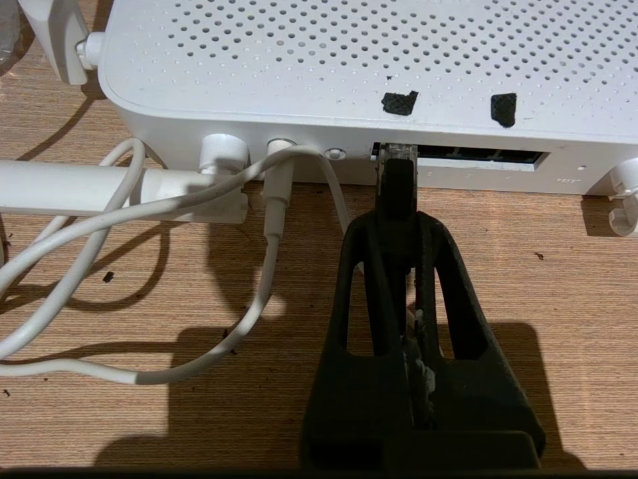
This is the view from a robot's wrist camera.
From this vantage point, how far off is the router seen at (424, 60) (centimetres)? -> 12.9 cm
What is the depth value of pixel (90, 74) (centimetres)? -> 17.3 cm
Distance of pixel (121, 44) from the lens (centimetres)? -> 13.2 cm
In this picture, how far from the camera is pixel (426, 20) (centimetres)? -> 13.5 cm
